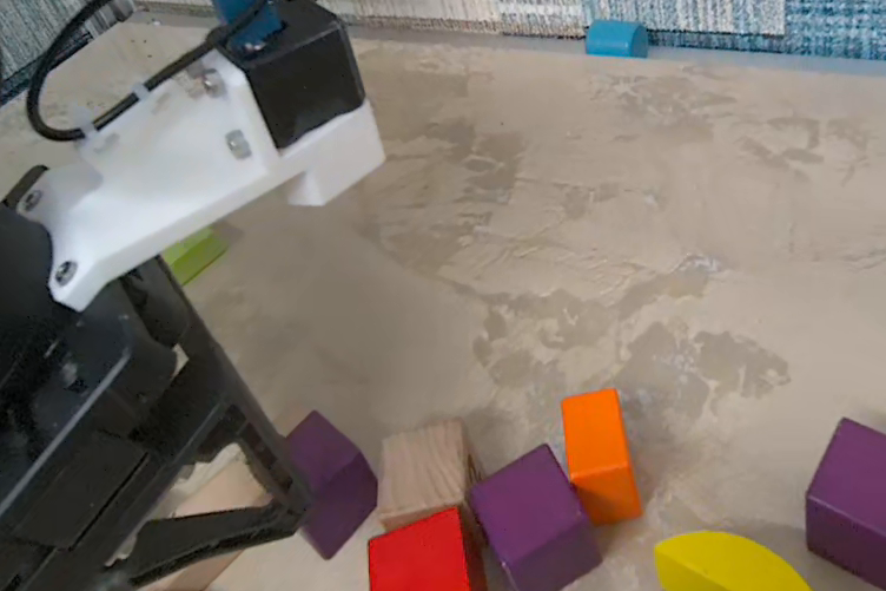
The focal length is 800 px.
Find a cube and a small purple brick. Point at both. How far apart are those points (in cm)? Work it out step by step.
Cube: at (872, 488), depth ≈ 22.7 cm
Small purple brick: at (527, 507), depth ≈ 24.9 cm
Offset in the image plane ≈ 10.0 cm
Depth offset = 24.9 - 22.7 = 2.2 cm
Straight-line distance = sqrt(offset in the image plane^2 + depth offset^2) = sqrt(10.0^2 + 2.2^2) = 10.2 cm
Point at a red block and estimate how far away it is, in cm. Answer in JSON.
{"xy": [424, 566], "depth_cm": 24.2}
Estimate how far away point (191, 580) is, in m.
0.282
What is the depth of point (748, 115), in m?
0.409
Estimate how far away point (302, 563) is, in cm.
28.6
